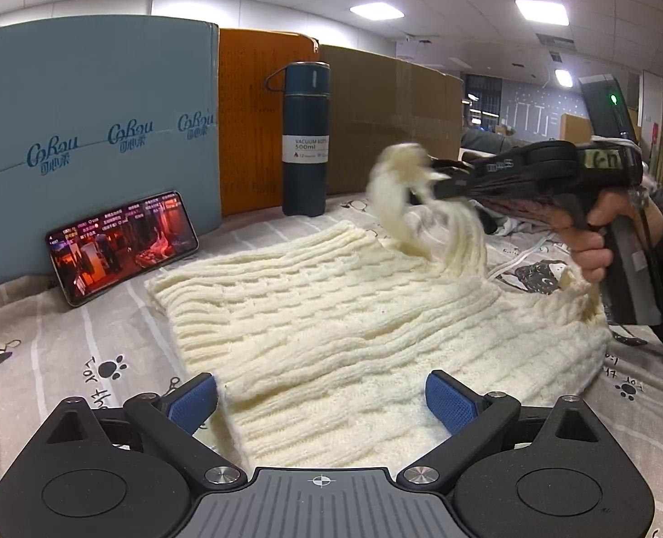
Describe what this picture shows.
A cream cable-knit garment lies on a grey paw-print cloth as a hand-held gripper lifts part of it, with a phone, a dark blue bottle and boxes behind it.
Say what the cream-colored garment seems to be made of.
It seems to be made of knitted yarn, possibly wool or a similar fiber.
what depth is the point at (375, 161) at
24.6 in
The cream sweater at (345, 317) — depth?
8.6 in
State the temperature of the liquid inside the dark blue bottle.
Can't tell from the photo.
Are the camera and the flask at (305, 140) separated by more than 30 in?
no
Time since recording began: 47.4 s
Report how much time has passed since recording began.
47.4 s
